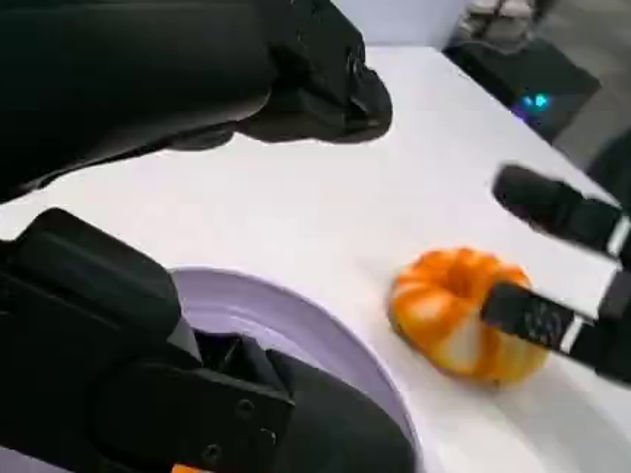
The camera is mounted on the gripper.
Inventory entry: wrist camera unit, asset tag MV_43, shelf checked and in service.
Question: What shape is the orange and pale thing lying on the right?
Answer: Round and ribbed, like a small pumpkin

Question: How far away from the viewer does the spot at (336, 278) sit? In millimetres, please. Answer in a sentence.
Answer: The spot at (336, 278) sits about 377 mm away.

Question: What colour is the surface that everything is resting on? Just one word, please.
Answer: White

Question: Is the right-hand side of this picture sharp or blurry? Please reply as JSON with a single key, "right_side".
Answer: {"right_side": "blurry"}

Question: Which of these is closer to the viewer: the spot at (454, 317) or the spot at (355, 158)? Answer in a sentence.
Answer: The spot at (454, 317) is nearer.

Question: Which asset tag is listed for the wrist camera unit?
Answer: The wrist camera unit's asset tag is MV_43.

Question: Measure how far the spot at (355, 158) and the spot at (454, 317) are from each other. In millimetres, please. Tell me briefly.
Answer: Roughly 190 mm in a straight line.

